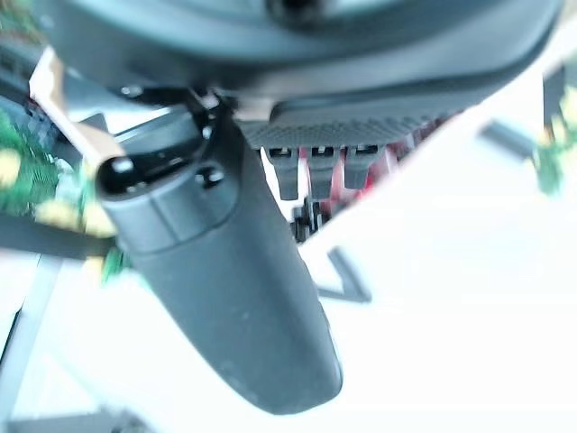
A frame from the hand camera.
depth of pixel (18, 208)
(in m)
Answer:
0.209
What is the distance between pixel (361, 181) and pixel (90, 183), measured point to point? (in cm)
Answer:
25.0
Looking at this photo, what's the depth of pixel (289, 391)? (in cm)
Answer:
7.0
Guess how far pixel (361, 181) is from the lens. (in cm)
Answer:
15.5
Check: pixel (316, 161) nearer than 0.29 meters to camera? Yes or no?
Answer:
yes
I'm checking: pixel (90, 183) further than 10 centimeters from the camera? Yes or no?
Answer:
yes
